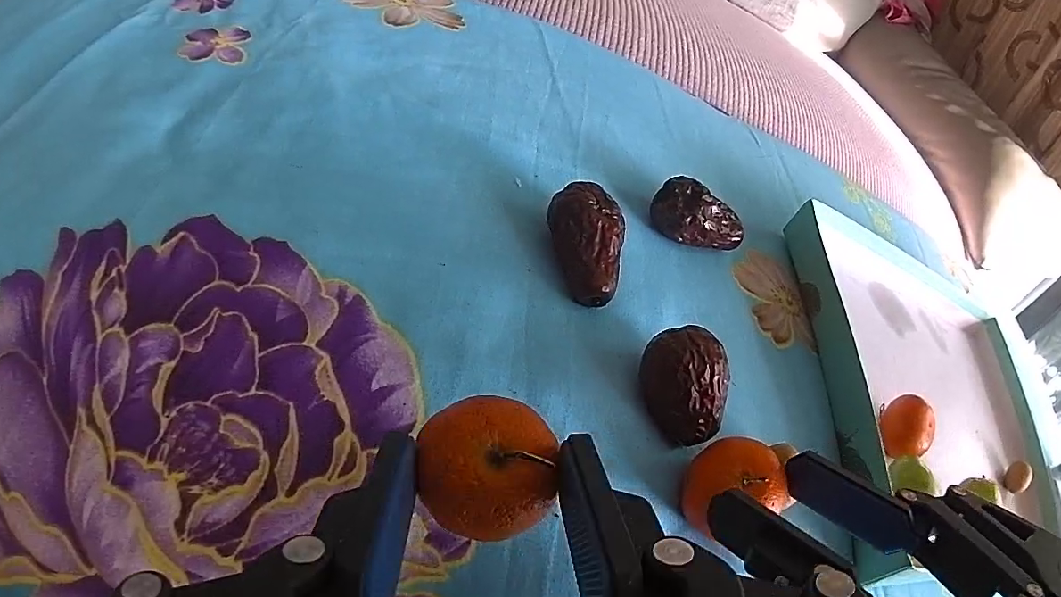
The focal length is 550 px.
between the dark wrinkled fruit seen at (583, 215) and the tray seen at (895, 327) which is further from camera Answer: the tray
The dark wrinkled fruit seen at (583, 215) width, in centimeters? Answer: 3.0 cm
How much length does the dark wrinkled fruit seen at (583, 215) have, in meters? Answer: 0.053 m
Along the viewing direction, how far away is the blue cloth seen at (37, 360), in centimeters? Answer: 12.9 cm
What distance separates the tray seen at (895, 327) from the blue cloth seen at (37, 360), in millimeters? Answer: 464 mm
